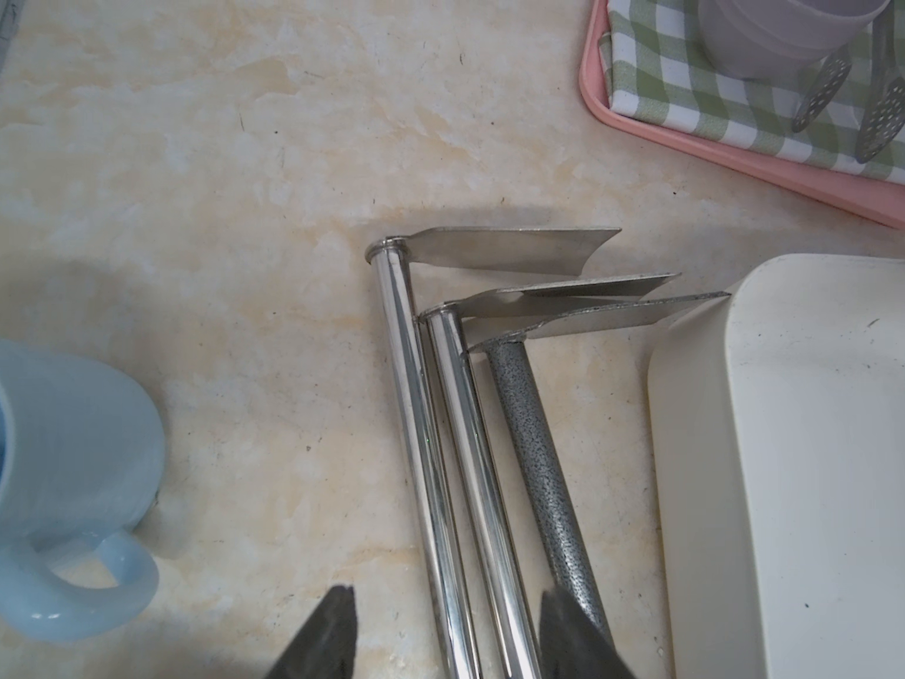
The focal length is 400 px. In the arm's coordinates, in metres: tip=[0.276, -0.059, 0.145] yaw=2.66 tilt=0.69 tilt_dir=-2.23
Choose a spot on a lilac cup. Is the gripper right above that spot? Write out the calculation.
Lilac cup: at (775, 37)
Where the gripper would land: (398, 512)
Offset right in the image ≈ 0.235 m
Offset up in the image ≈ 0.278 m
Image right, in the arm's axes = (cos(yaw), sin(yaw)) = (cos(2.66), sin(2.66)) = (-0.886, 0.463)
Image up, in the arm's axes = (-sin(yaw), cos(yaw)) = (-0.463, -0.886)
Move = offset right * image right + offset up * image up = 0.235 * (-0.886, 0.463) + 0.278 * (-0.463, -0.886) = (-0.337, -0.138) m
New position = tip + move = (0.276, -0.059) + (-0.337, -0.138) = (-0.061, -0.197) m
Distance to move = sqrt((-0.337)^2 + (-0.138)^2) = 0.364 m
Lined up (within 0.02 m)? 0.364 >= 0.02, so no
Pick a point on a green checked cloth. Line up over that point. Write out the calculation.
Green checked cloth: at (671, 80)
Where the gripper would land: (398, 512)
Offset right in the image ≈ 0.192 m
Offset up in the image ≈ 0.279 m
Image right, in the arm's axes = (cos(yaw), sin(yaw)) = (cos(2.66), sin(2.66)) = (-0.886, 0.463)
Image up, in the arm's axes = (-sin(yaw), cos(yaw)) = (-0.463, -0.886)
Move = offset right * image right + offset up * image up = 0.192 * (-0.886, 0.463) + 0.279 * (-0.463, -0.886) = (-0.299, -0.158) m
New position = tip + move = (0.276, -0.059) + (-0.299, -0.158) = (-0.023, -0.217) m
Distance to move = sqrt((-0.299)^2 + (-0.158)^2) = 0.338 m
Lined up to begin with (within 0.02 m)? 0.338 >= 0.02, so no
